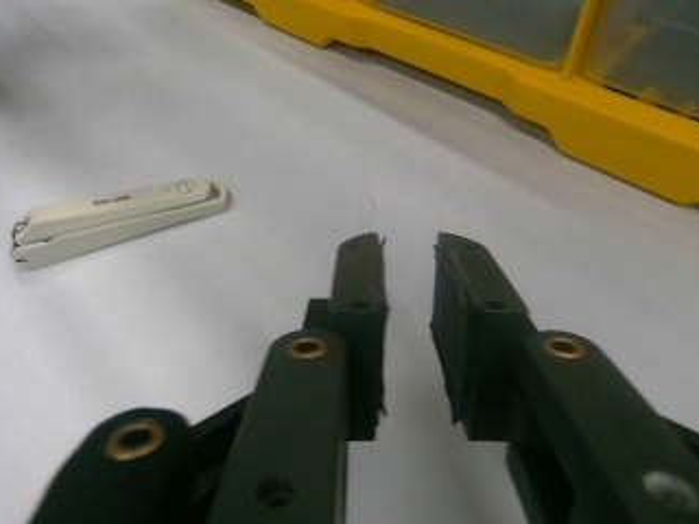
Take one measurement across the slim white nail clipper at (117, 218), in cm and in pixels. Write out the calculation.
Physical size ≈ 1.5 cm
Endpoints: (111, 197), (124, 239)
Size in the image = √((124 - 111)² + (239 - 197)²) = 44 px
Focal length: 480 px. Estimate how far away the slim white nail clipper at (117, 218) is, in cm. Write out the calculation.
Distance = focal length · physical size / size in the image = 480 · 1.5 / 44 = 16.4 cm
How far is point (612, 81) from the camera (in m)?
0.175
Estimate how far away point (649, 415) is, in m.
0.058
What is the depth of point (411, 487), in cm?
11.5
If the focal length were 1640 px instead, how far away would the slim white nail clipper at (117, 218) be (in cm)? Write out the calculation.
Distance = focal length · physical size / size in the image = 1640 · 1.5 / 44 = 55.9 cm
